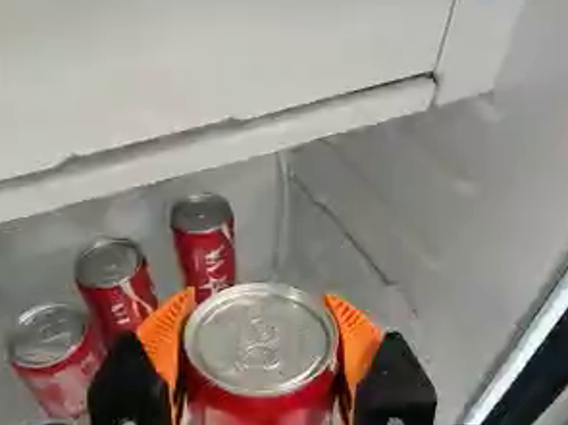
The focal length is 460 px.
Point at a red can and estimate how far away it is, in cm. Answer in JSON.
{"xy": [258, 341], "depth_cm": 15.7}
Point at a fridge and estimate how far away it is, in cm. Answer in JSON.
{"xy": [499, 49], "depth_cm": 27.2}
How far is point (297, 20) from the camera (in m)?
0.20
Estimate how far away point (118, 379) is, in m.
0.13
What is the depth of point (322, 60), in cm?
22.3
